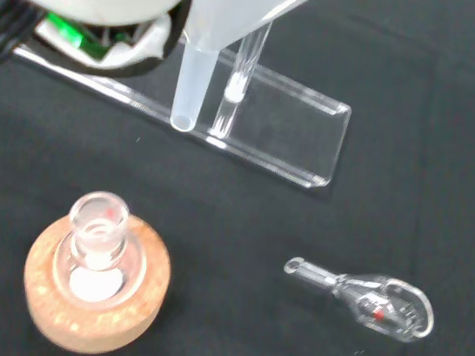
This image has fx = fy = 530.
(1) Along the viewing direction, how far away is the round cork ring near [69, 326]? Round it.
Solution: 28 centimeters
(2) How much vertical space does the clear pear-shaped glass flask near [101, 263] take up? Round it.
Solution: 9 centimeters
